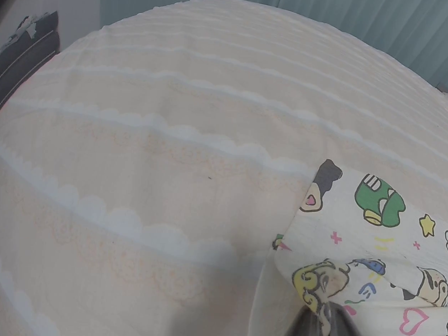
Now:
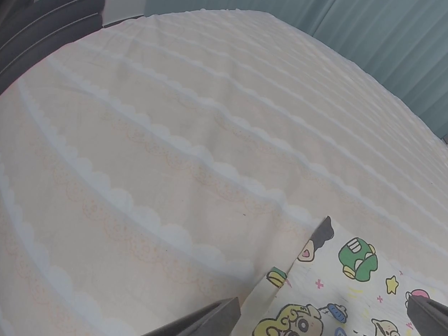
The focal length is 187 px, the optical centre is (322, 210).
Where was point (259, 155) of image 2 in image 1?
[226, 109]
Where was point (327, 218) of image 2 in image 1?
[327, 160]
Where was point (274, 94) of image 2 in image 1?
[239, 54]
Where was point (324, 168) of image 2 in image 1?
[310, 113]
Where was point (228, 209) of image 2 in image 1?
[188, 175]
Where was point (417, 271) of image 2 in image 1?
[447, 218]
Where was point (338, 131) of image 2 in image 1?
[321, 78]
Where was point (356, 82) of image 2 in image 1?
[332, 38]
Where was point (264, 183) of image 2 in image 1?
[235, 137]
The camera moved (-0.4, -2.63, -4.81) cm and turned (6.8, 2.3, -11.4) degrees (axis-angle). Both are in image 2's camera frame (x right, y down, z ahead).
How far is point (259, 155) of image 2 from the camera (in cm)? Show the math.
Same point in image 1: (226, 109)
Lens distortion: too large to triangulate
Depth by eye: about 19.8 cm
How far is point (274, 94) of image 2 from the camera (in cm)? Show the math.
Same point in image 1: (239, 54)
Lens distortion: too large to triangulate
Depth by eye: about 28.0 cm
